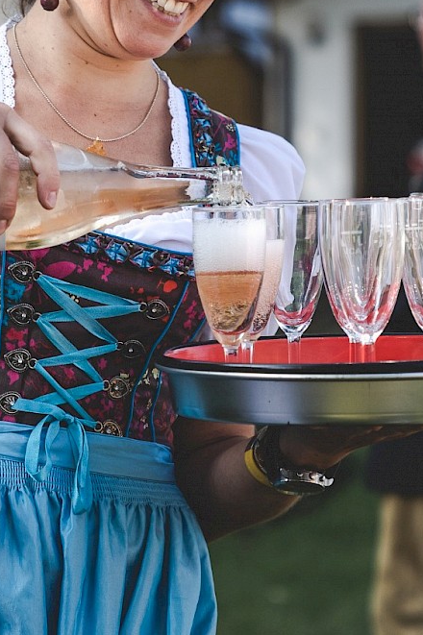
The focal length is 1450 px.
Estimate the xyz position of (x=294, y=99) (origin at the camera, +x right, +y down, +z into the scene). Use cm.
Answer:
(93, -244, 1648)

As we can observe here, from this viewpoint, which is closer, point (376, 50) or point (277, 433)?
point (277, 433)

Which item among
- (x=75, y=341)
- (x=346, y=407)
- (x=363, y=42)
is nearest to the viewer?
(x=346, y=407)

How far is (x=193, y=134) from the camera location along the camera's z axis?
1983 millimetres

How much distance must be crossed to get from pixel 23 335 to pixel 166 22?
0.44m

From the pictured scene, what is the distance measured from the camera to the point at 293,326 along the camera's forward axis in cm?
184

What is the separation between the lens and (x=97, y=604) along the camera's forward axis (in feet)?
5.75

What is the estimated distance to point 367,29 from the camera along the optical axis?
16.0 meters

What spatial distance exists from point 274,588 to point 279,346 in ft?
15.7

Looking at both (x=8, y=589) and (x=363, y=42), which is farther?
(x=363, y=42)

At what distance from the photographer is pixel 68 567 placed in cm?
173

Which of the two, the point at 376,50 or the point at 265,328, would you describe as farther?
the point at 376,50

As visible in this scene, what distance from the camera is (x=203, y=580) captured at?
73.7 inches

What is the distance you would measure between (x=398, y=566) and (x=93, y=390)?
2524 millimetres

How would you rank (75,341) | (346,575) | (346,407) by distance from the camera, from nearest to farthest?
(346,407)
(75,341)
(346,575)

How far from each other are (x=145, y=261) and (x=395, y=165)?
1279 centimetres

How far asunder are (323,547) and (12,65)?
18.7 ft

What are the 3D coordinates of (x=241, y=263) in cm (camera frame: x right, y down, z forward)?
(3, -6, 164)

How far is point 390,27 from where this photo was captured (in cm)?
1592

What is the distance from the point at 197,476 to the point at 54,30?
2.03ft

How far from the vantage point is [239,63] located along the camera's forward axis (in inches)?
681

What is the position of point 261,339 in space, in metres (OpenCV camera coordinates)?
(0.07, 0.03, 2.00)

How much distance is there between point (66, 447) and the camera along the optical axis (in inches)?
69.6
